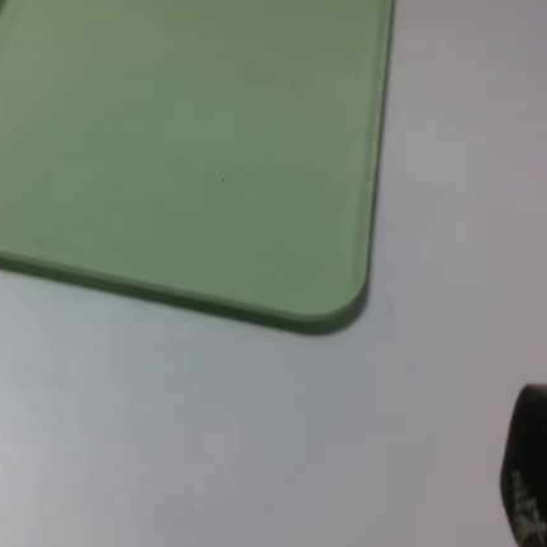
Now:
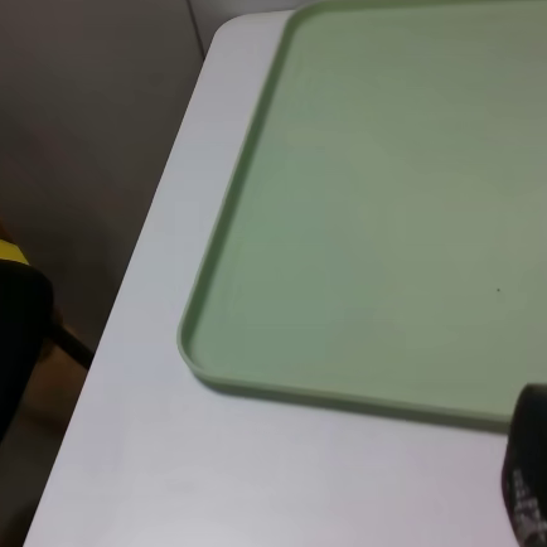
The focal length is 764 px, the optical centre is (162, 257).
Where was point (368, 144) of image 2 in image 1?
[123, 15]
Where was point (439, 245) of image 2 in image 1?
[176, 127]
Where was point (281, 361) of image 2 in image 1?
[4, 226]
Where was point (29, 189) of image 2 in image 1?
out of view
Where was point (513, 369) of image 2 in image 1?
[223, 253]
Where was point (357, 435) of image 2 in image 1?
[71, 305]
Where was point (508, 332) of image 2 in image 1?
[225, 217]
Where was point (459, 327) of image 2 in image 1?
[182, 208]
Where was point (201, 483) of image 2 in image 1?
out of view
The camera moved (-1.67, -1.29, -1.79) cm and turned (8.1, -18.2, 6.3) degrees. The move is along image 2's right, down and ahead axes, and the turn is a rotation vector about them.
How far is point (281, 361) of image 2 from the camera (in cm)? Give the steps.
Same point in image 1: (4, 226)
Lens distortion: small
Corrected for the turn = (4, 226) rotated by (-8.1, 18.2, -6.3) degrees = (253, 339)
Parallax in x = 253 - 281 = -28 px
Pixels from centre = 253 - 162 = 91 px
Depth = (focal length * move right - pixels from centre * move ahead) / parallax = (764 * (-1.67) - 91 * (-1.79)) / (-28) = (-1275.88 - (-162.89)) / (-28) = -1112.99 / (-28) = 39.7 cm
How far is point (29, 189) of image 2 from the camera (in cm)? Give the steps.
Same point in image 1: out of view, so can't triangulate
Depth ≈ 94.8 cm
